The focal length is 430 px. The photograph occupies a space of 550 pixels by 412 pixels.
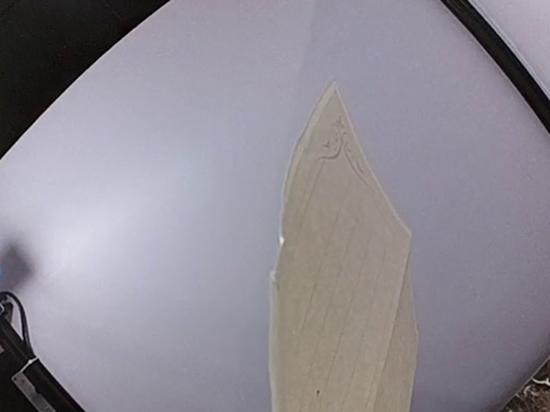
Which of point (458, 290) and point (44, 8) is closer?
point (458, 290)

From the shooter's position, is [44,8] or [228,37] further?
[44,8]

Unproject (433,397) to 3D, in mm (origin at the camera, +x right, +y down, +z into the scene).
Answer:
(279, 334, 662)

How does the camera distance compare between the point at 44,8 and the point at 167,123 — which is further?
the point at 44,8

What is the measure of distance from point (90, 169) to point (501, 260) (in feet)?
2.391

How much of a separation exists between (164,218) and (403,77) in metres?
0.469

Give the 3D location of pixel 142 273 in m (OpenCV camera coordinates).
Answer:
(-0.214, 0.106, 0.661)

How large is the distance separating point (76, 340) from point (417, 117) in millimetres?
695

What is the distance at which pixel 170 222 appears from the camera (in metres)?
0.668

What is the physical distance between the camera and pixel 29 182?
26.05 inches

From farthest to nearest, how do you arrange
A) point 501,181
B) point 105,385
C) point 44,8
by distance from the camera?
point 44,8 → point 501,181 → point 105,385

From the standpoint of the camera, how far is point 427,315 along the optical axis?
67.2cm

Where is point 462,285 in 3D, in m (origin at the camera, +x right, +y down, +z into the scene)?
(0.322, 0.134, 0.678)

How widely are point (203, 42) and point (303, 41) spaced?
16.9 centimetres

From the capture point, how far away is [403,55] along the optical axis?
0.703 meters

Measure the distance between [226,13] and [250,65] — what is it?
0.364ft

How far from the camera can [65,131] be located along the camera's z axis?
0.669m

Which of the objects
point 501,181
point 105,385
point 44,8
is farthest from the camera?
point 44,8

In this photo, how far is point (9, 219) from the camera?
0.656m

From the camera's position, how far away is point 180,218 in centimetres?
66.9

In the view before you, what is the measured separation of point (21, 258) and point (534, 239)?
924mm

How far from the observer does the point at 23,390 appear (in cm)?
70.9

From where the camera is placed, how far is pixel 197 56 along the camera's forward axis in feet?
2.251
